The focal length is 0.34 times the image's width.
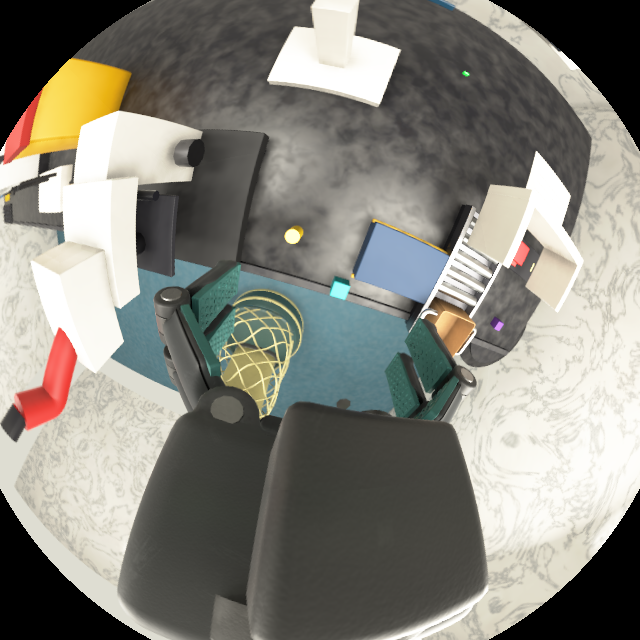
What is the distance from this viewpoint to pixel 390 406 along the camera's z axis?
2116mm

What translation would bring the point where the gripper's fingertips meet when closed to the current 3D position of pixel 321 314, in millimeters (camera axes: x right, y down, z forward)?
(9, -42, 1409)

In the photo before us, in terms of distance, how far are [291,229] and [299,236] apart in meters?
0.020

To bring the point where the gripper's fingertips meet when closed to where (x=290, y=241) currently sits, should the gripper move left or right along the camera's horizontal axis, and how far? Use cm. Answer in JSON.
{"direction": "left", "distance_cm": 5.7}

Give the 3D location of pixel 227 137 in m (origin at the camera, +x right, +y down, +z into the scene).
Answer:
(-0.175, -0.345, 0.283)

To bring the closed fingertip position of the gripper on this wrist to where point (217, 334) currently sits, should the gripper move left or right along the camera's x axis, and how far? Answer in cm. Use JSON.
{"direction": "left", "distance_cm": 5.8}

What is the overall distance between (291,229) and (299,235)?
19 mm

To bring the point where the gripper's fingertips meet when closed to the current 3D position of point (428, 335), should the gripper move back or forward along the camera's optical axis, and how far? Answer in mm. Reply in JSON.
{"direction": "back", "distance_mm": 22}

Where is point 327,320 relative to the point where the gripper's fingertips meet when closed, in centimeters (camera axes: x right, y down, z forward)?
(5.2, 0.1, 143.4)

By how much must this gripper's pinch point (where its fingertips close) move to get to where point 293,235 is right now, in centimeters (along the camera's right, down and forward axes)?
(-5.0, -15.8, 24.3)

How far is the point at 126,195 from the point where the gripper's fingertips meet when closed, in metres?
0.292

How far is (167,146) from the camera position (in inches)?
8.30

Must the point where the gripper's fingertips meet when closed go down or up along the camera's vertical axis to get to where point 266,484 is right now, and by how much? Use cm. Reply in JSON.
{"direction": "down", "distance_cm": 2.2}

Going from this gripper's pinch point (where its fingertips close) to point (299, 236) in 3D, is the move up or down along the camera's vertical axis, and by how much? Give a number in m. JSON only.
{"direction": "up", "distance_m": 0.156}

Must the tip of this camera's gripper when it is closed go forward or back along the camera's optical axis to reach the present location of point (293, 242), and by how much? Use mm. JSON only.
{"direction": "forward", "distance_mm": 250}

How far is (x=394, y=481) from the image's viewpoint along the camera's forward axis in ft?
0.069

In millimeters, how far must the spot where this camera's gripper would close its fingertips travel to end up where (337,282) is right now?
318

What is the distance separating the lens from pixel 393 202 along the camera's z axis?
1.230ft

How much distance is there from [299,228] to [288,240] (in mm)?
39

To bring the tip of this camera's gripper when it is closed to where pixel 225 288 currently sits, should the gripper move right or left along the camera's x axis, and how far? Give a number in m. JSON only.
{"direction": "left", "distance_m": 0.051}
